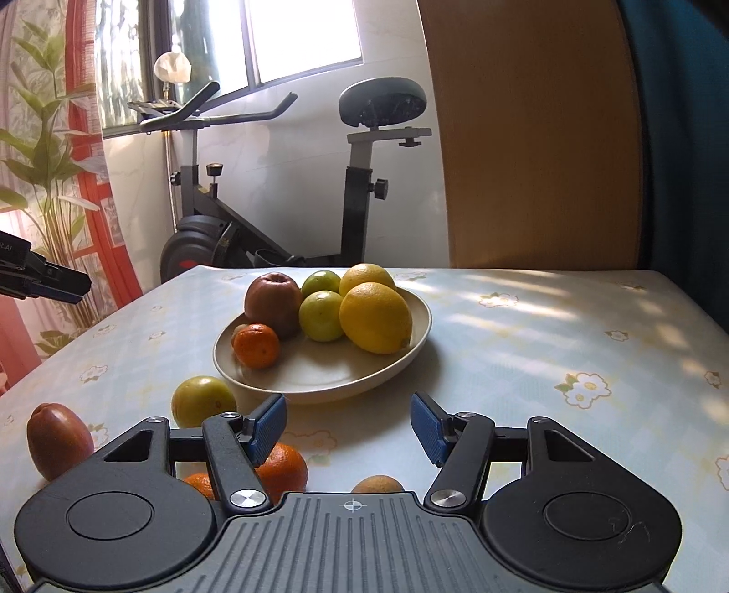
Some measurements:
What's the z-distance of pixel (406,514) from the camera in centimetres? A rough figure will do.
About 5 centimeters
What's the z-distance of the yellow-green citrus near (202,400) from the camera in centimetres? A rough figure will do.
About 20 centimeters
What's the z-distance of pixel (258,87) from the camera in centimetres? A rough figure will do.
About 111 centimeters
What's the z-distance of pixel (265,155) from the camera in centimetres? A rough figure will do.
About 113 centimeters
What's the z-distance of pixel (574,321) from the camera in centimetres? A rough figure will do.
About 28 centimeters
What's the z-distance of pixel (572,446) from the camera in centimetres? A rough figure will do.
About 7 centimeters
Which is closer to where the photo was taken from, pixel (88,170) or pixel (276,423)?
Pixel (276,423)
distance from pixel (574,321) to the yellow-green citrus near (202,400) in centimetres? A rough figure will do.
About 33 centimeters
